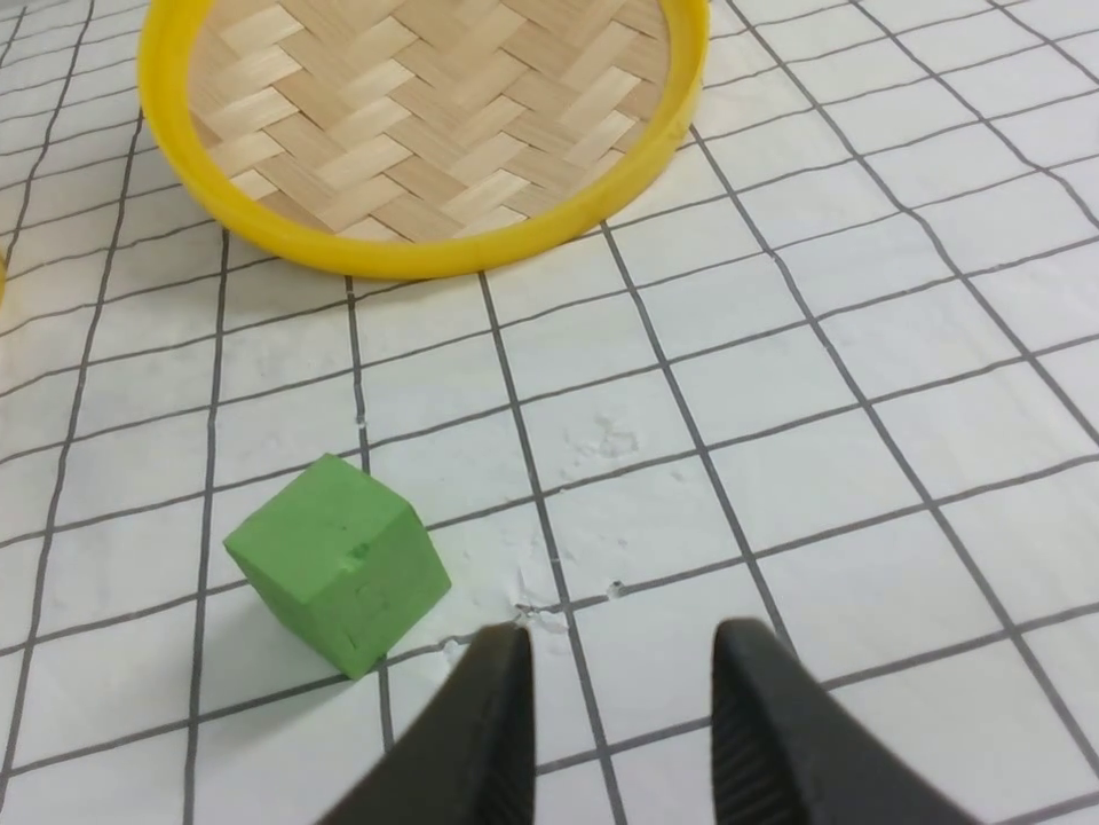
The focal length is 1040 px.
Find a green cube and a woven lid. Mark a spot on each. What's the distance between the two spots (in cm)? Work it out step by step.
Green cube: at (338, 560), depth ≈ 23.9 cm
Woven lid: at (416, 114), depth ≈ 42.2 cm
Difference across the image ≈ 15.9 cm
Depth difference = 42.2 - 23.9 = 18.3 cm
Straight-line distance = √(difference across the image² + depth difference²) = √(15.9² + 18.3²) = 24.2 cm
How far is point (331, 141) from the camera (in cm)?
41.6
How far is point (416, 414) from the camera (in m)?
0.324
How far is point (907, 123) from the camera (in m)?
0.389
